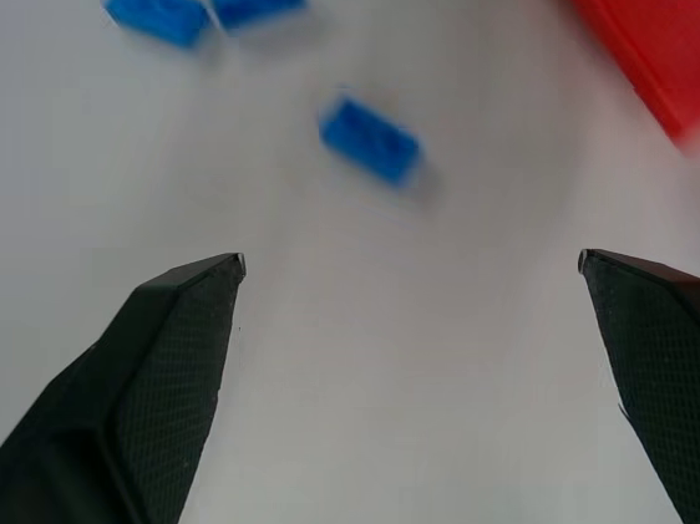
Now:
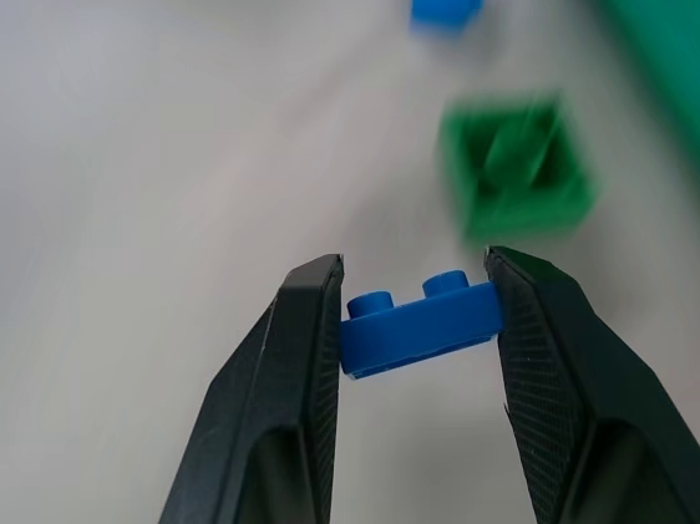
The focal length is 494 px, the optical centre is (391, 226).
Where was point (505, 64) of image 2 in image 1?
out of view
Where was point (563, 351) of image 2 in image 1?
on the gripper
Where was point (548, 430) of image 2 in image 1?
on the gripper
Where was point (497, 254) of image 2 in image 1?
on the gripper
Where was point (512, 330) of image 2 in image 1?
on the gripper
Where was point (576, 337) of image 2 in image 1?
on the gripper
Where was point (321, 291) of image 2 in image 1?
on the gripper
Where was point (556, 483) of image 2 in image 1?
on the gripper
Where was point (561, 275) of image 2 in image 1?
on the gripper
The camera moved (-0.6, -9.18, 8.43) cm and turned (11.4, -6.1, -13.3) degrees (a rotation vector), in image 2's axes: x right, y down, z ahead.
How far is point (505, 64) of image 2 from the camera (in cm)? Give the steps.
Match in image 1: out of view, so can't triangulate
Depth ≈ 17.5 cm
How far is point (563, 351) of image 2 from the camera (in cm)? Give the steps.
Match in image 1: it moves with the camera, so can't triangulate
Depth ≈ 6.4 cm
